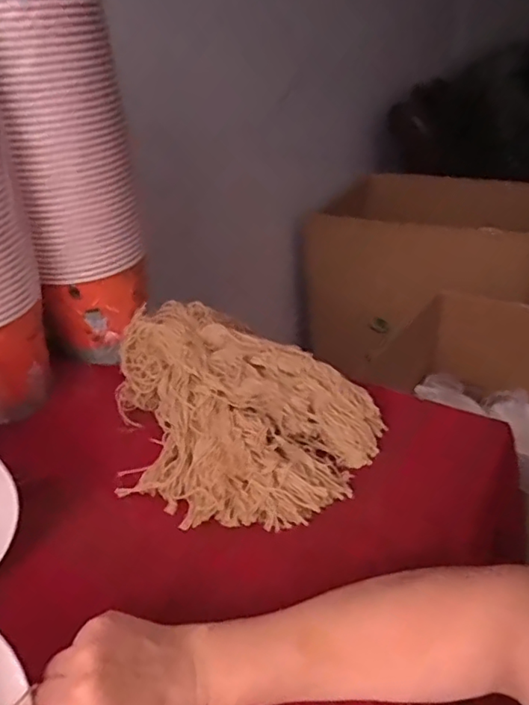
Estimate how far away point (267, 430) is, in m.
0.575
